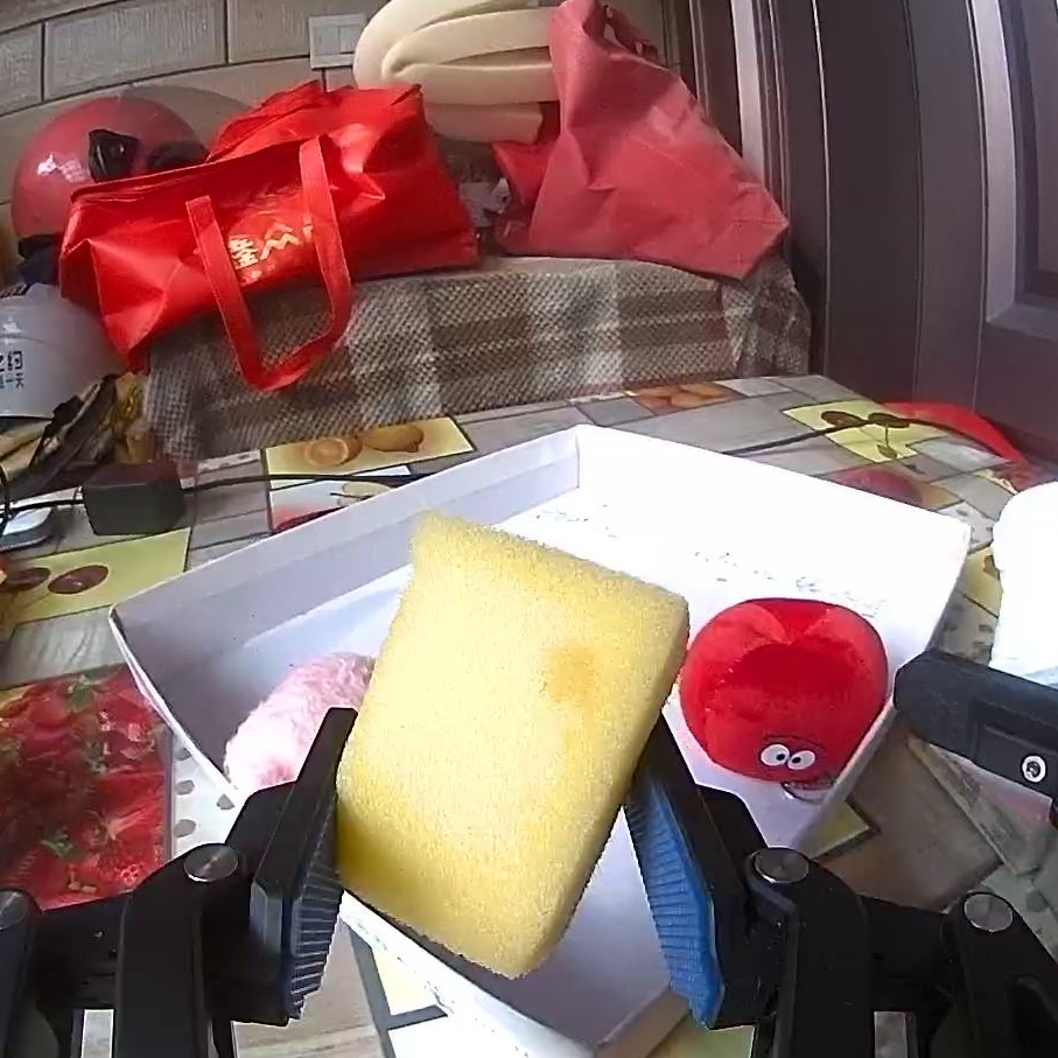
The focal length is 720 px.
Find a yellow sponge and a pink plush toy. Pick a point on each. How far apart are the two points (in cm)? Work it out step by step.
Yellow sponge: pixel (523, 672), depth: about 9.5 cm
Pink plush toy: pixel (270, 745), depth: about 17.9 cm
Difference across the image: about 7.1 cm
Depth difference = 17.9 - 9.5 = 8.4 cm
Distance = sqrt(difference across the image^2 + depth difference^2) = sqrt(7.1^2 + 8.4^2) = 11.0 cm
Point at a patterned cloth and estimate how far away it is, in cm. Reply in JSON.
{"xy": [503, 330], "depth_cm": 69.5}
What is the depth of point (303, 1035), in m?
0.145
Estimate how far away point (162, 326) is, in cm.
58.5
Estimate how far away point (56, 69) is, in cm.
68.5
